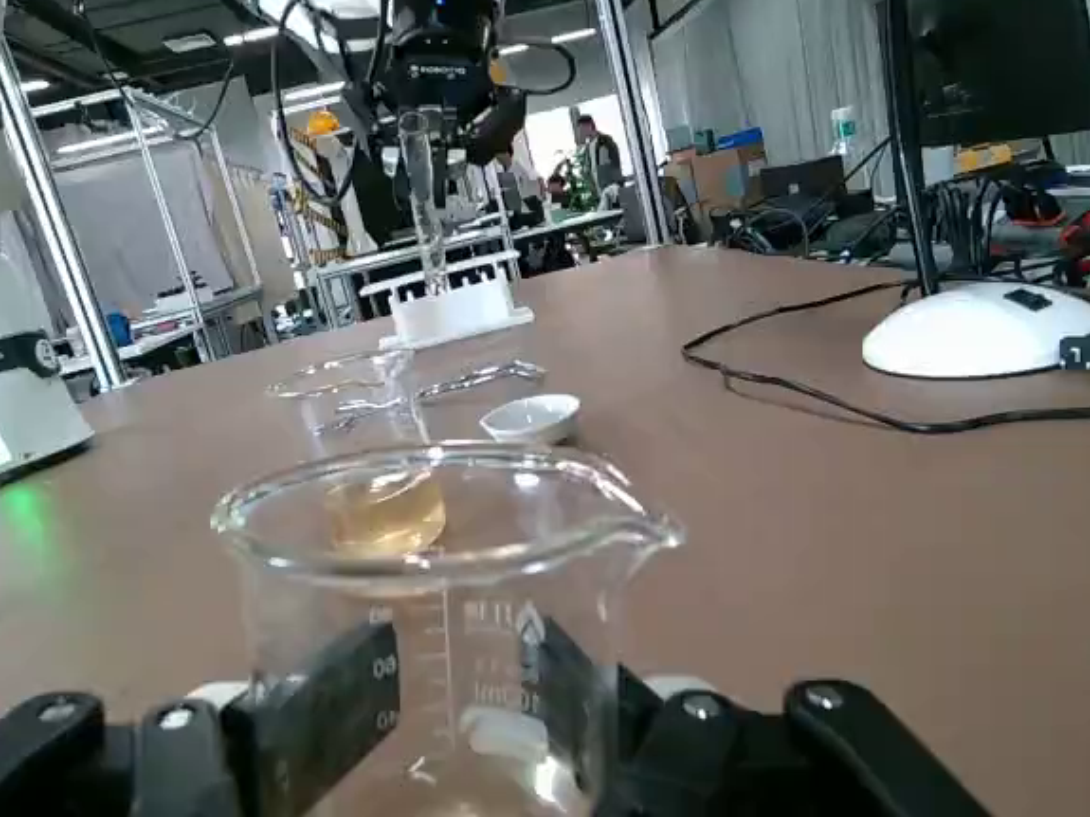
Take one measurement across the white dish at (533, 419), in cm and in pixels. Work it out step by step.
Physical span ≈ 6.5 cm
Edges: (482, 418), (575, 418)
Span in pixels = 575 − 482 = 93 px
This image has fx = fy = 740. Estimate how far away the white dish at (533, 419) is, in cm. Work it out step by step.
Distance from the camera = focal length × physical span / span in pixels = 740 × 6.5 / 93 = 51.7 cm
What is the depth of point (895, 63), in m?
0.469
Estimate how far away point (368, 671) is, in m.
0.122
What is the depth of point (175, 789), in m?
0.095
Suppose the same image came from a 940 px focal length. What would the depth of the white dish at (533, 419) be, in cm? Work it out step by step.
Distance from the camera = focal length × physical span / span in pixels = 940 × 6.5 / 93 = 65.7 cm
